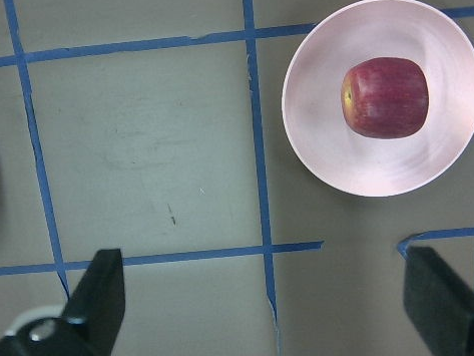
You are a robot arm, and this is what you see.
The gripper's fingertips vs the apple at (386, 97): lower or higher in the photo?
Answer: The gripper's fingertips are lower in the photo.
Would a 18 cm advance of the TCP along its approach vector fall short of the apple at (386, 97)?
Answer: yes
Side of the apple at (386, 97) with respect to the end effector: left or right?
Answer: Should be right.
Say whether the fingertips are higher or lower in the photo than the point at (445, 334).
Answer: In the photo, the fingertips appear higher than the point at (445, 334).
